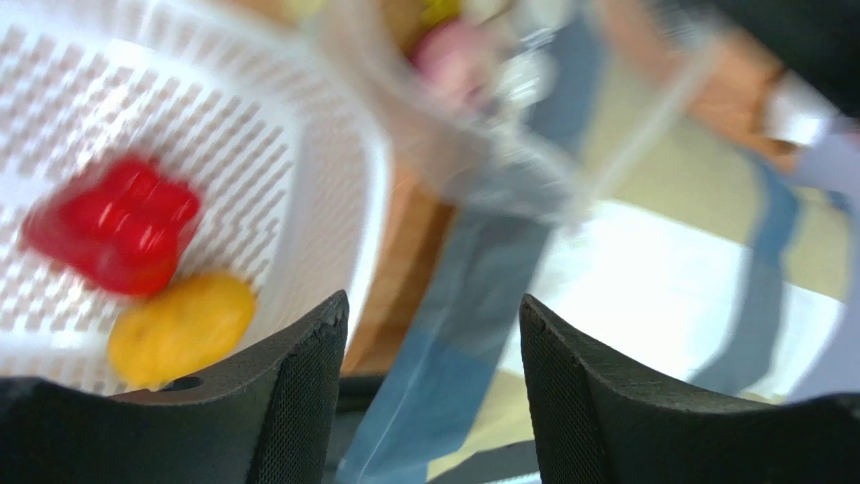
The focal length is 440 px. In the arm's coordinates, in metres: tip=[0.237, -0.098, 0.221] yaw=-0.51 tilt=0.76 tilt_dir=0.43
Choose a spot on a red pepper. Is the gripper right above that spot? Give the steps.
Red pepper: at (111, 226)
Going straight down, the gripper lands at: (305, 206)
Offset right in the picture ≈ -0.109 m
Offset up in the picture ≈ 0.004 m
Picture right, in the arm's axes = (cos(yaw), sin(yaw)) = (cos(-0.51), sin(-0.51)) = (0.873, -0.488)
Picture up, in the arm's axes = (-sin(yaw), cos(yaw)) = (0.488, 0.873)
Move = offset right × picture right + offset up × picture up = -0.109 × (0.873, -0.488) + 0.004 × (0.488, 0.873) = (-0.093, 0.057) m
Target = tip + move = (0.237, -0.098) + (-0.093, 0.057) = (0.144, -0.041) m
Length of the move = √((-0.093)² + 0.057²) = 0.109 m
Lined up (within 0.02 m)? 0.109 ≥ 0.02, so no
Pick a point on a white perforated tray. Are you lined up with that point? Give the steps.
White perforated tray: at (168, 78)
Going straight down, the gripper lands at: (305, 206)
Offset right in the picture ≈ -0.072 m
Offset up in the picture ≈ 0.084 m
Picture right, in the arm's axes = (cos(yaw), sin(yaw)) = (cos(-0.51), sin(-0.51)) = (0.873, -0.488)
Picture up, in the arm's axes = (-sin(yaw), cos(yaw)) = (0.488, 0.873)
Move = offset right × picture right + offset up × picture up = -0.072 × (0.873, -0.488) + 0.084 × (0.488, 0.873) = (-0.022, 0.108) m
Target = tip + move = (0.237, -0.098) + (-0.022, 0.108) = (0.215, 0.010) m
Length of the move = √((-0.022)² + 0.108²) = 0.110 m
Lined up (within 0.02 m)? 0.110 ≥ 0.02, so no
